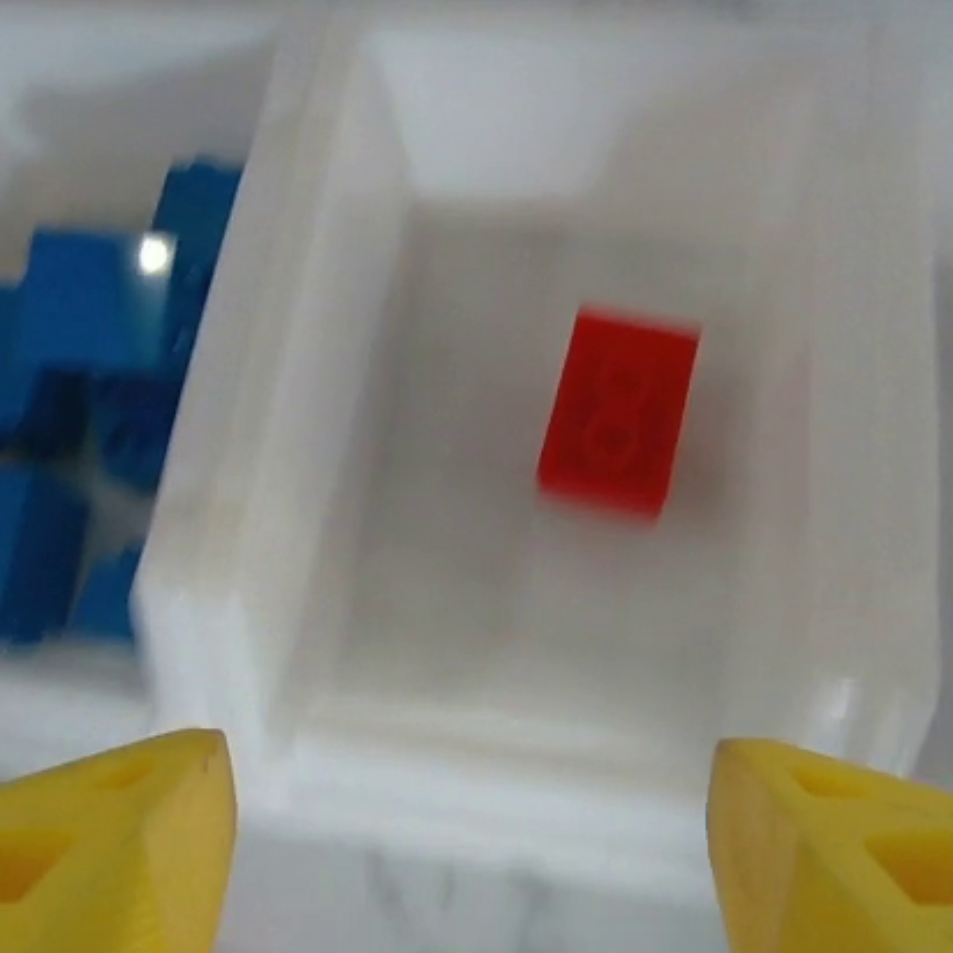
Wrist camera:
Let me know the depth of the small red lego seen at x=614, y=429. Use inches. Number only. Answer: 8.8
How big is the small red lego seen at x=614, y=429 along its longest side in inches? Number only. Answer: 1.9
I'm wondering whether the small red lego seen at x=614, y=429 is less wide than 3 in. (yes/no) Answer: Yes
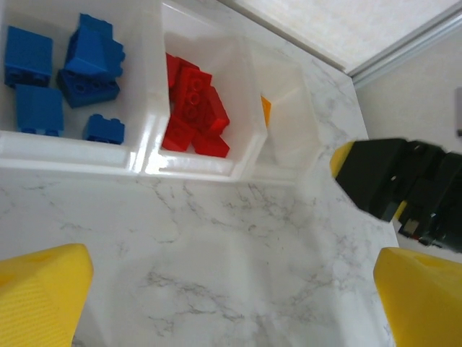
Let me know the depth of the blue lego seen at x=39, y=104. Use inches. Number only. Answer: 9.0
I'm wondering whether the blue brick seen at x=82, y=90 is less wide than 0.7 in. (yes/no) Answer: No
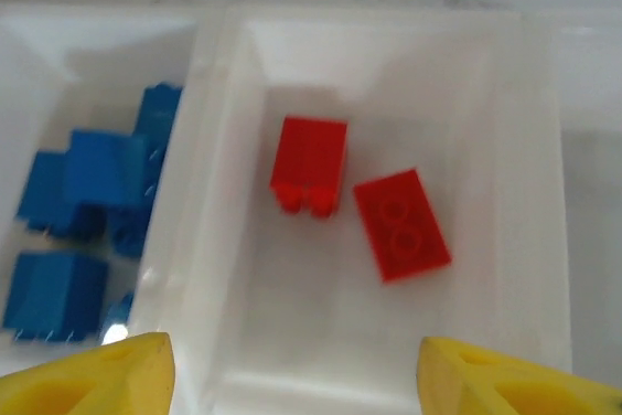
Let me know the depth of the studded red lego seen at x=401, y=227. Use inches. Number only. Answer: 7.9
I'm wondering whether the studded red lego seen at x=401, y=227 is less wide than 0.51 in. (yes/no) Answer: No
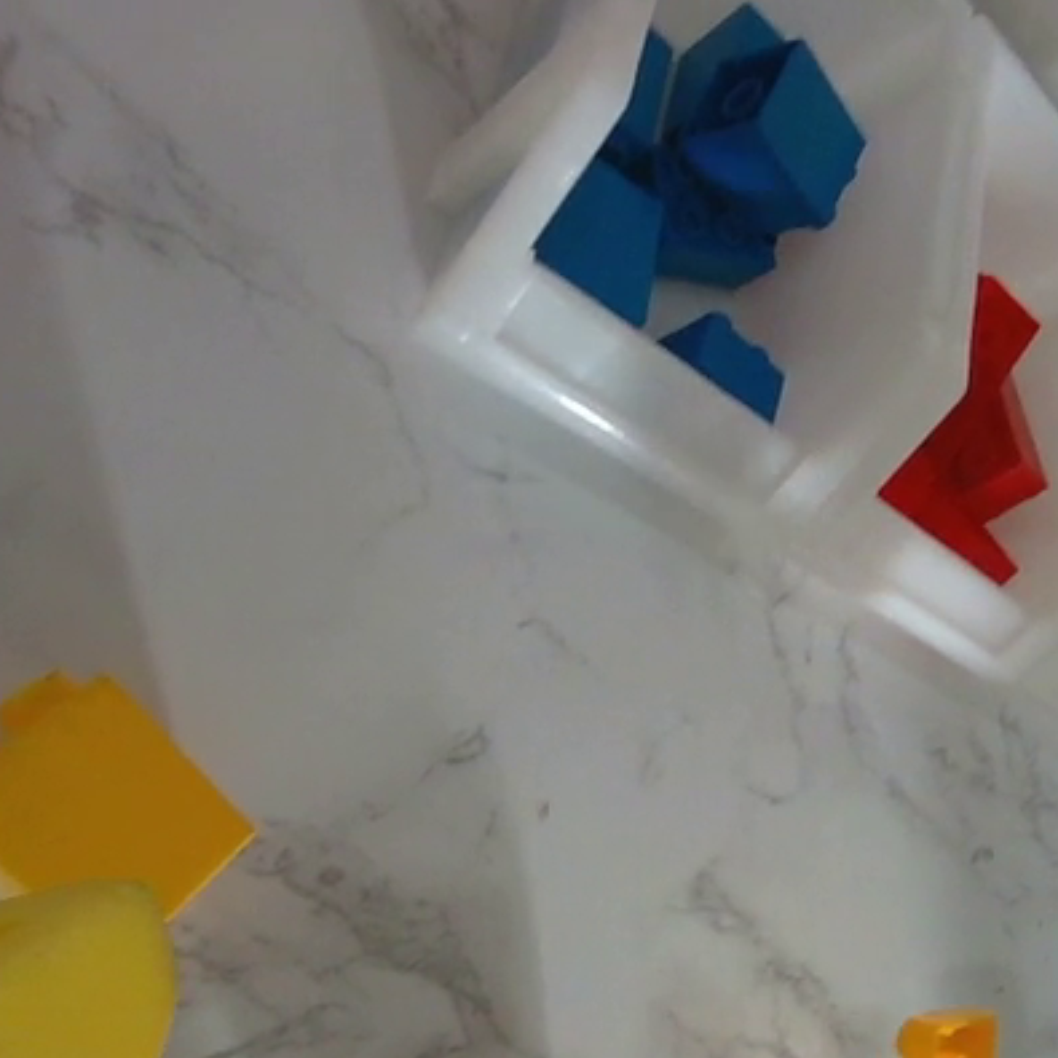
Let me know the depth of the blue lego seen at x=708, y=344. Use inches. Number only. Answer: 11.2
I'm wondering whether the yellow lego seen at x=84, y=794 is less wide than 0.8 in. (yes/no) Answer: No
